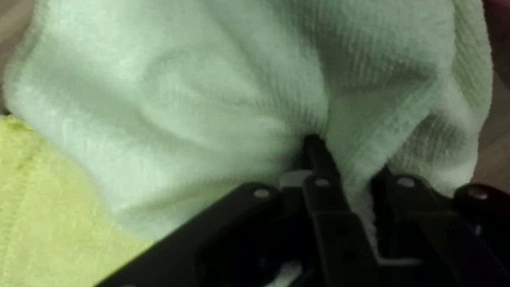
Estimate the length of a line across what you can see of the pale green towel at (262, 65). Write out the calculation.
Actual span ≈ 18.3 cm
Opposite edges: (8, 65), (491, 65)
Span in the image = 491 − 8 = 483 px
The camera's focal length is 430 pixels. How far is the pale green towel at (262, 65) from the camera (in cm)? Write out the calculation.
Depth = focal length × actual span ÷ span in the image = 430 × 18.3 ÷ 483 = 16.3 cm
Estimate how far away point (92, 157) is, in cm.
16.2
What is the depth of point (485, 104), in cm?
15.1
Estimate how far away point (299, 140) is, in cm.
16.1
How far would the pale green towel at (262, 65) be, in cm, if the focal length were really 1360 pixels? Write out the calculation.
Depth = focal length × actual span ÷ span in the image = 1360 × 18.3 ÷ 483 = 51.5 cm
